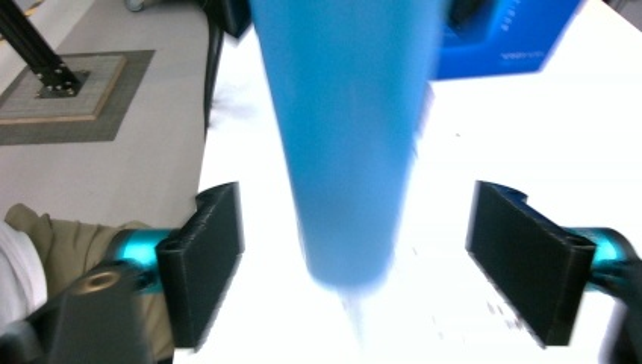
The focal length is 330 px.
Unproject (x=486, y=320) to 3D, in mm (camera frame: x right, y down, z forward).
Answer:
(116, 97, 228)

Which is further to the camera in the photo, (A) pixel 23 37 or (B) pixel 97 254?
(A) pixel 23 37

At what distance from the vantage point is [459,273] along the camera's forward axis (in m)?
0.248

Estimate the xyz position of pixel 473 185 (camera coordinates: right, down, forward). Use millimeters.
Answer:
(138, 4, 296)

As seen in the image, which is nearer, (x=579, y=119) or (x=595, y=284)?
(x=595, y=284)

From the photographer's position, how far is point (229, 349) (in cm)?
22.3

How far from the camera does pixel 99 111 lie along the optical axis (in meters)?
1.316

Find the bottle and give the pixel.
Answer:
(344, 128)

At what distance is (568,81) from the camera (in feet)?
1.244

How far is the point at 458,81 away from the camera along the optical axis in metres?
0.386

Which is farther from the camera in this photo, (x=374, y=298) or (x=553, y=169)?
(x=553, y=169)

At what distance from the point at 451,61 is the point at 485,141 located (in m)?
0.102

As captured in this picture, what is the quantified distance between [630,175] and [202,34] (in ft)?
5.779

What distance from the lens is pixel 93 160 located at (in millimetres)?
1175

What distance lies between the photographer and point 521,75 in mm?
389

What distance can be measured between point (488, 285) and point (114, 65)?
5.611 ft

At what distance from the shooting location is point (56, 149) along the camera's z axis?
47.69 inches

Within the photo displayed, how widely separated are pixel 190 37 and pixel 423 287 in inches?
68.90
